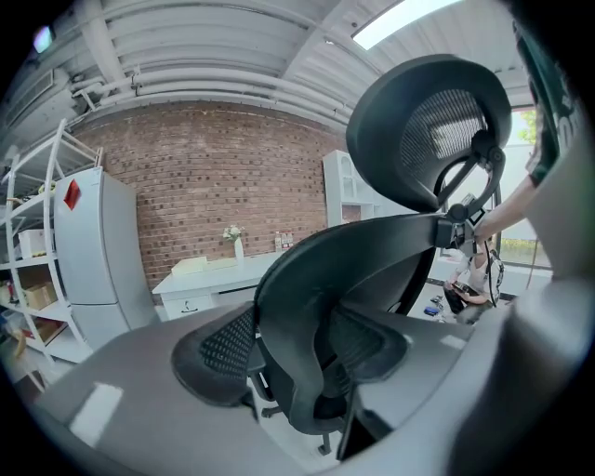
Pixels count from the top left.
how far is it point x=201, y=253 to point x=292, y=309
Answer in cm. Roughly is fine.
around 149 cm
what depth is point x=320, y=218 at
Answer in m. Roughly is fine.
around 1.91 m
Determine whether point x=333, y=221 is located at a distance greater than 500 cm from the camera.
no
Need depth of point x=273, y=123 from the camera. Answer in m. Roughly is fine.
around 1.50 m
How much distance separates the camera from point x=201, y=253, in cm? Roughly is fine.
around 124 cm
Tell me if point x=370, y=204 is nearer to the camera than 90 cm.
no
